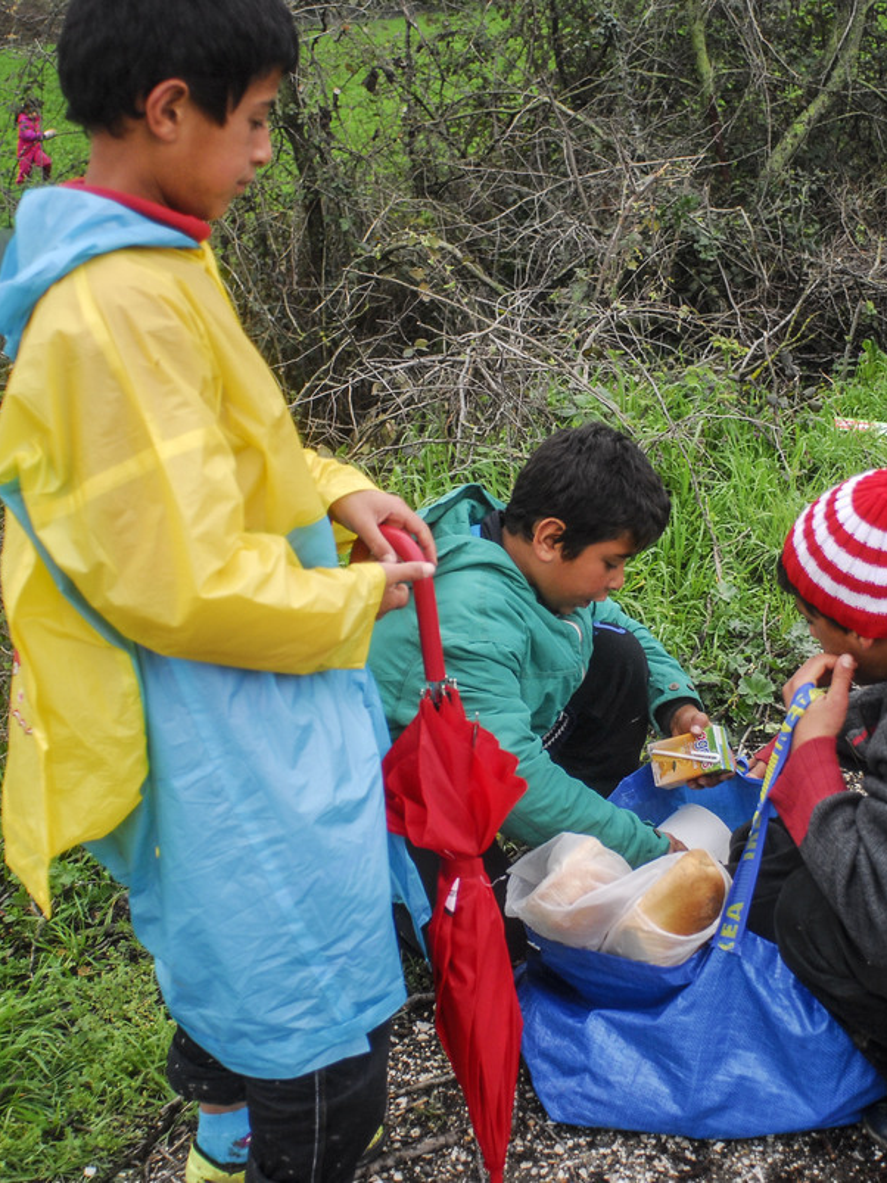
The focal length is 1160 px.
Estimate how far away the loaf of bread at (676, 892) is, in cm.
213.5
